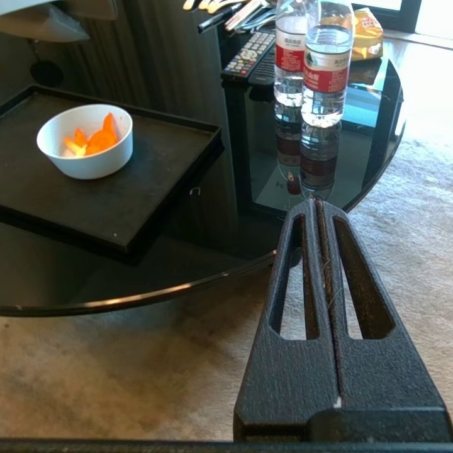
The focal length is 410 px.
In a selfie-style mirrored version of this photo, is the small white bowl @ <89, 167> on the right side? yes
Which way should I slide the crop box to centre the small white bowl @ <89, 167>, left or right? left
